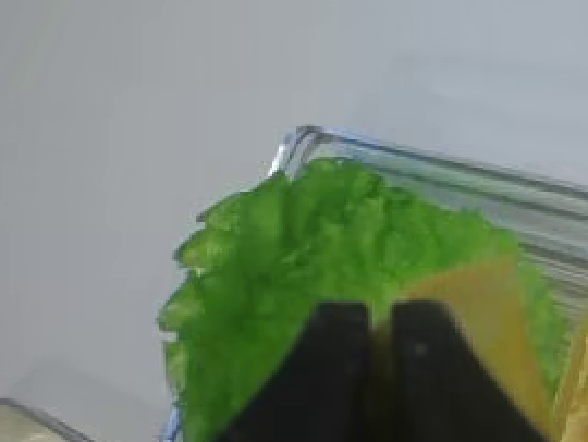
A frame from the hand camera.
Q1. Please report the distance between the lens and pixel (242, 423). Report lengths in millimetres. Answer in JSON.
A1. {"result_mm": 90}

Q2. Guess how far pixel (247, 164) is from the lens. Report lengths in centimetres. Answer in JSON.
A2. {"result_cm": 47.8}

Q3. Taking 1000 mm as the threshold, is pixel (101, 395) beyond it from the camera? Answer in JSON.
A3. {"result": false}

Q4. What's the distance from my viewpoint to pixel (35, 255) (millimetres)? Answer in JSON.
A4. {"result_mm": 549}

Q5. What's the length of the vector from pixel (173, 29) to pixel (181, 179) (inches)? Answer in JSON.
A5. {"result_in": 3.6}

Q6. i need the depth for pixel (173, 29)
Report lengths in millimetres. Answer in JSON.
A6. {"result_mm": 545}

